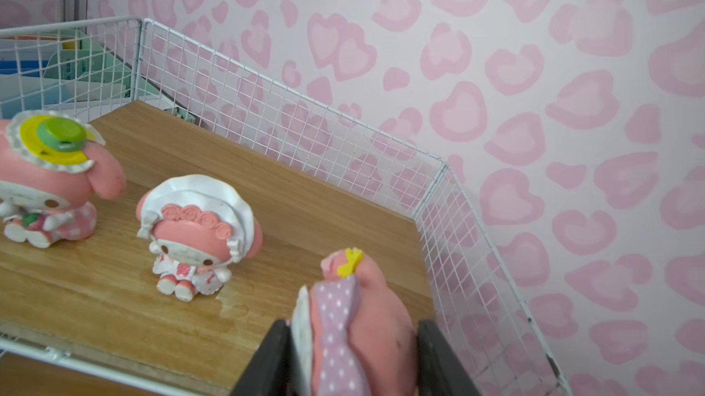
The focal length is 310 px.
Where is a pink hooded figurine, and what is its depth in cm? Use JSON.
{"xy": [42, 161], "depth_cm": 12.5}
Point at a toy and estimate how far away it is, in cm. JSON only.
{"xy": [200, 227], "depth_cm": 13.9}
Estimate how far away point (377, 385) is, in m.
0.07
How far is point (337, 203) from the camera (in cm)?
29.0
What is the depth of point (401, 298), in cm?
22.9
